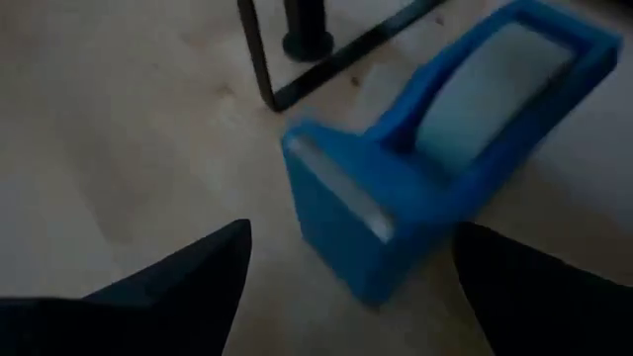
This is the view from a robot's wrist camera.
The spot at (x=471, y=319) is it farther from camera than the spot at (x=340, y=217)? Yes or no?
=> Yes.
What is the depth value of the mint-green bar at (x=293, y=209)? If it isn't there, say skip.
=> skip
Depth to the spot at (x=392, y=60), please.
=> It's about 18.0 centimeters away.
